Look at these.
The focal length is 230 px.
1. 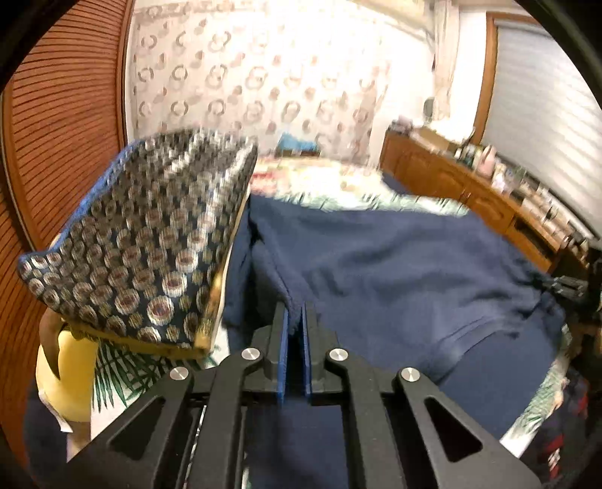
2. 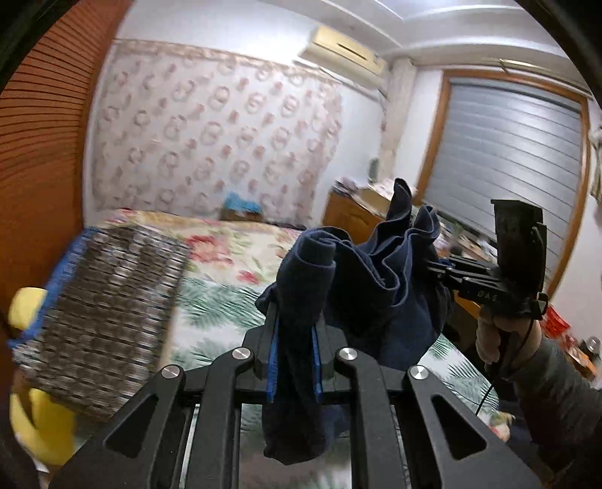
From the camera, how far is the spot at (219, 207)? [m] About 2.0m.
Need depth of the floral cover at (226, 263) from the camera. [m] About 1.0m.
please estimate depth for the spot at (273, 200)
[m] 2.2m, roughly.
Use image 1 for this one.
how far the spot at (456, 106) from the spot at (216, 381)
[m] Just about 2.5m.
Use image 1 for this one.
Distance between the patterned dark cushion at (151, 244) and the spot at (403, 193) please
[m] 1.4m
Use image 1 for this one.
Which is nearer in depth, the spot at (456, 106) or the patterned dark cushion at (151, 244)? Should be the patterned dark cushion at (151, 244).
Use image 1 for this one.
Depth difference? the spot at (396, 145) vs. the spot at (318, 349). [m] by 1.8m
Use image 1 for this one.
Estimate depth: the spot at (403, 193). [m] The spot at (403, 193) sits about 1.2m away.
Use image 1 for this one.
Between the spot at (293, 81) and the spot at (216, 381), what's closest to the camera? It's the spot at (216, 381).
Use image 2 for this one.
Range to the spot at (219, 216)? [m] Looks like 2.0m.
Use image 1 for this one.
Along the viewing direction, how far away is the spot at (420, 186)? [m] Approximately 1.7m.
